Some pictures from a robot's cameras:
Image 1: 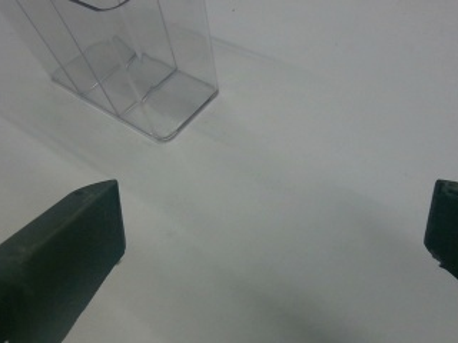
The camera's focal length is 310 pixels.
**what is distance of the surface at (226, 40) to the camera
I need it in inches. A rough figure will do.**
It's roughly 10 inches from the lens.

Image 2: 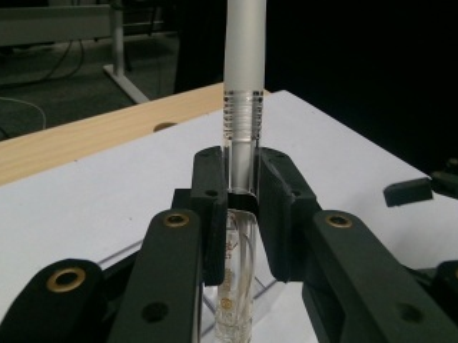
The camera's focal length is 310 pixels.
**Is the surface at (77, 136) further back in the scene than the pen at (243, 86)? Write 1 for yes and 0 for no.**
1

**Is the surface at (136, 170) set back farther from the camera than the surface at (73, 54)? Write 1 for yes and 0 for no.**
0

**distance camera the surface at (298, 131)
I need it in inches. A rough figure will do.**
Somewhere near 19 inches.

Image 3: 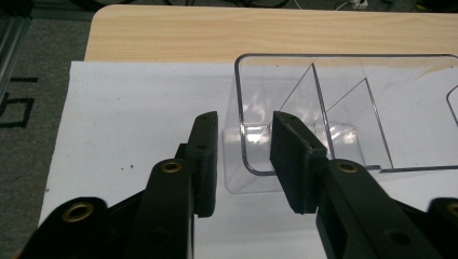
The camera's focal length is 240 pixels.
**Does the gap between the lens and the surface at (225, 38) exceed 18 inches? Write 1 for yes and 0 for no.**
0

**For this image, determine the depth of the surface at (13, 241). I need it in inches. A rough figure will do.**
About 29 inches.

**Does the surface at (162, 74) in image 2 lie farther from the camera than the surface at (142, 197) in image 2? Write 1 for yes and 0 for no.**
1

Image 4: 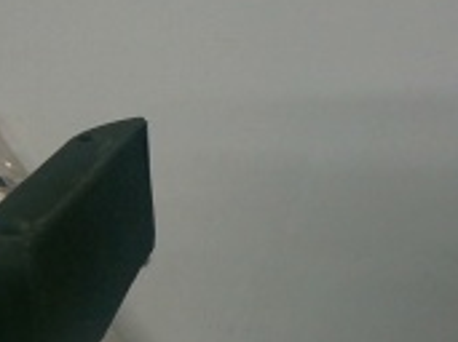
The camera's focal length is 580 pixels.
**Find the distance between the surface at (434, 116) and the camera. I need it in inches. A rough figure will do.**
That's 6 inches.

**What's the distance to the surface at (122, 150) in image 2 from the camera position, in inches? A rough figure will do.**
The depth is 15 inches.

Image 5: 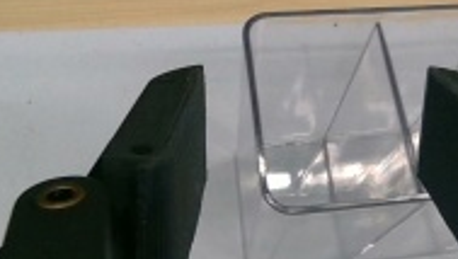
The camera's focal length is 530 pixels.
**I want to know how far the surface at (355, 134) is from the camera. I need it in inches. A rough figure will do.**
The camera is 10 inches from the surface at (355, 134).

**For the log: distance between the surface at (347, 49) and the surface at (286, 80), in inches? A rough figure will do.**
Around 1 inch.

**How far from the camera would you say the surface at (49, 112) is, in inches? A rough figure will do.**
10 inches from the camera.

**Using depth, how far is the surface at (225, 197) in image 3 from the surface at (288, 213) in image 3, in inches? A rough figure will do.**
Looks like 2 inches.

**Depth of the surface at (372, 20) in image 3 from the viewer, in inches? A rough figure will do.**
12 inches, roughly.

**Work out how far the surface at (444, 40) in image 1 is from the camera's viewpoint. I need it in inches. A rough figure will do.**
That's 9 inches.

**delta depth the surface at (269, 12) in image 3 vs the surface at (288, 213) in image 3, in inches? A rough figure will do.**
Looks like 3 inches.

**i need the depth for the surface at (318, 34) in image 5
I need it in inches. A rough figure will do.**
About 6 inches.

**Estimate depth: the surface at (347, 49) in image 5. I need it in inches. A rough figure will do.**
About 7 inches.

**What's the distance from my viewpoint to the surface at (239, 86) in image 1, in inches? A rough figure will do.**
Depth: 9 inches.

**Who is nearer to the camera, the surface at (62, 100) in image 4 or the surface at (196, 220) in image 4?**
The surface at (196, 220) in image 4, I think.

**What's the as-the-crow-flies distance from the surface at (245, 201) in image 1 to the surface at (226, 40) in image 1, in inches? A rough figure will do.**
It comes to 6 inches.

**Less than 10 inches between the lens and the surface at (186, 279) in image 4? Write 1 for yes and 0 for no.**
1

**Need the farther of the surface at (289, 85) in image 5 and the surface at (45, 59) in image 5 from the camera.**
The surface at (45, 59) in image 5, I'd say.

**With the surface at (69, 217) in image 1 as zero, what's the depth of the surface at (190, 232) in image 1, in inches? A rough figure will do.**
It's 4 inches deeper.

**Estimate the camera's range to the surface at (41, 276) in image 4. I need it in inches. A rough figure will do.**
It's 3 inches away.

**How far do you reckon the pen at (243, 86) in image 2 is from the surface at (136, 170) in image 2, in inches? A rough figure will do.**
About 11 inches, straight-line.

